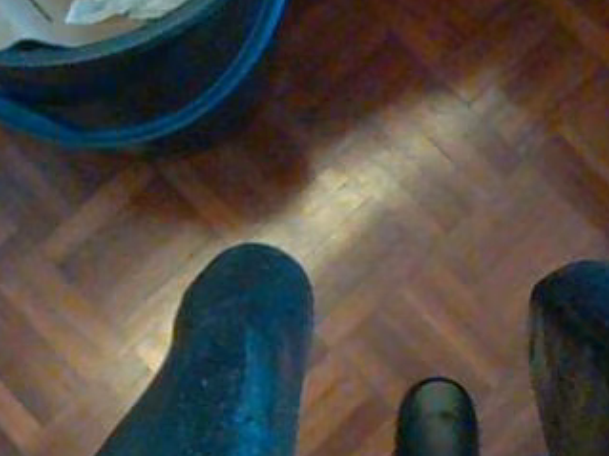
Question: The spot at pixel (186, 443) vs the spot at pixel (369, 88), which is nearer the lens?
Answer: the spot at pixel (186, 443)

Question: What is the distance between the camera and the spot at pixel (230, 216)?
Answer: 69.4 centimetres

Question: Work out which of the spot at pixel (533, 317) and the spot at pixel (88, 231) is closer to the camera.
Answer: the spot at pixel (533, 317)

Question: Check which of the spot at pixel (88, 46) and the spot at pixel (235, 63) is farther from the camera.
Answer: the spot at pixel (235, 63)

